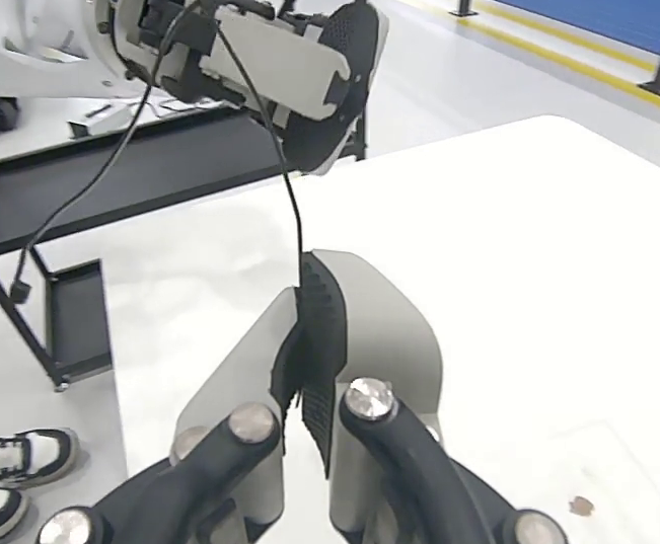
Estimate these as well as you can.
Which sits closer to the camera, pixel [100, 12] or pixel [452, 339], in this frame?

pixel [100, 12]

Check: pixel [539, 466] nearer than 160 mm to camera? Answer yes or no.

No.

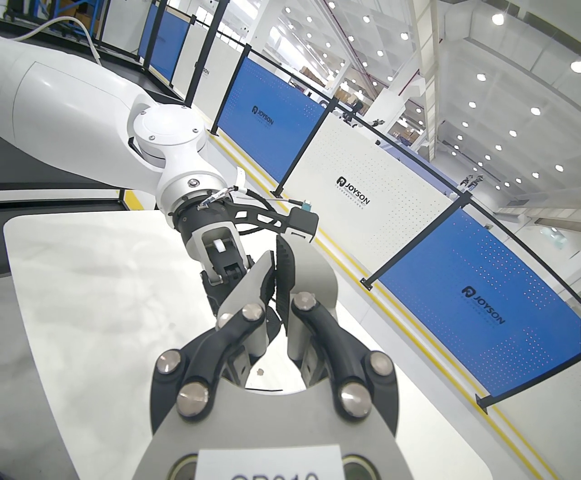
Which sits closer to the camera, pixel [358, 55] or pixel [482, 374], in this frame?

pixel [482, 374]

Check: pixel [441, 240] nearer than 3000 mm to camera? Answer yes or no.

Yes.

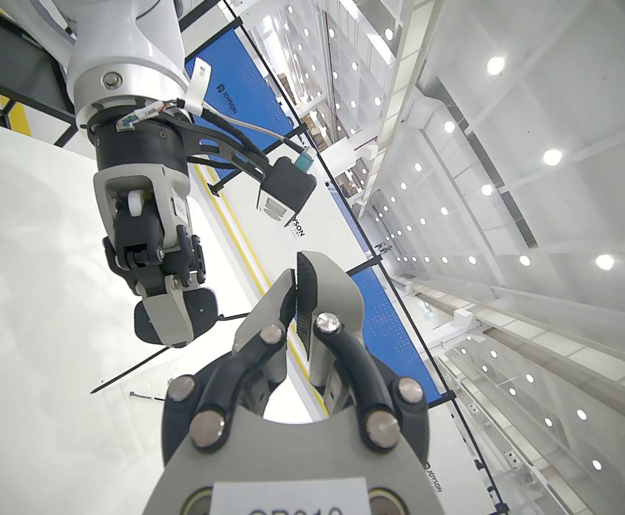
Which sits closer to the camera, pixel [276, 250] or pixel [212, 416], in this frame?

pixel [212, 416]

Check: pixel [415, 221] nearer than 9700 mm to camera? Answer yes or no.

Yes.

